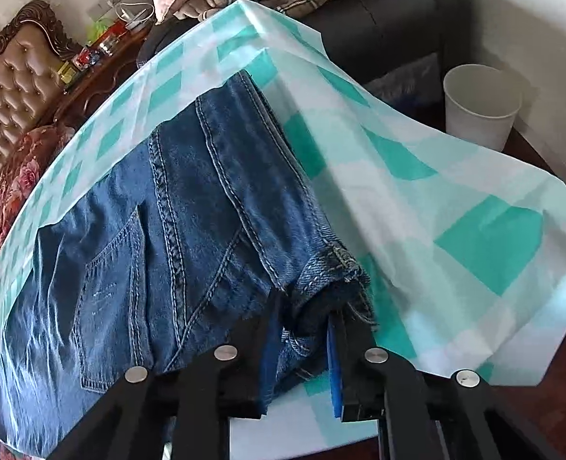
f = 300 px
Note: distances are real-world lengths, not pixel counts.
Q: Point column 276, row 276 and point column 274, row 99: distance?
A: 146 millimeters.
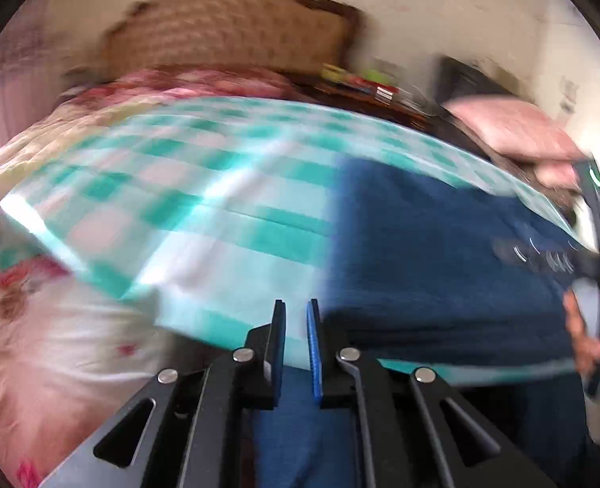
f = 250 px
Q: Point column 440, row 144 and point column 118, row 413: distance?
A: 718 millimeters.
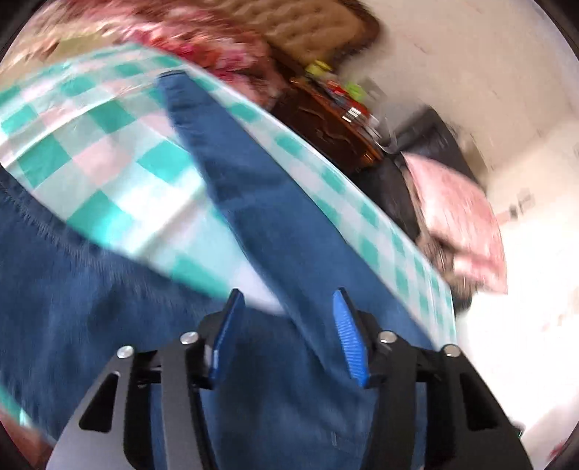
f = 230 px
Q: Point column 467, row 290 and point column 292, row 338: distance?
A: 1114 millimeters.
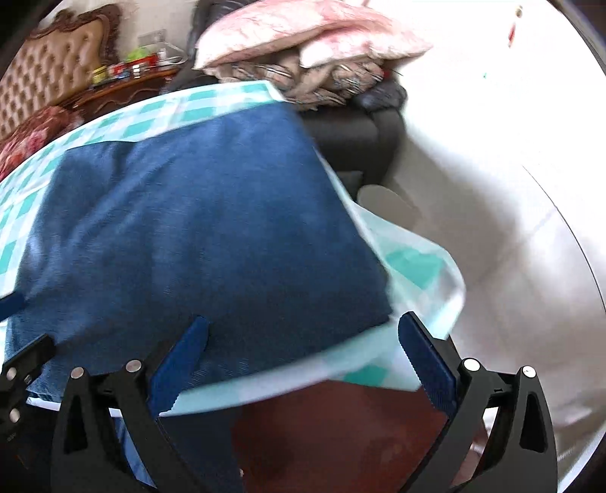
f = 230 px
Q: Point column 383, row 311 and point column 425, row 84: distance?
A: 931 millimeters.
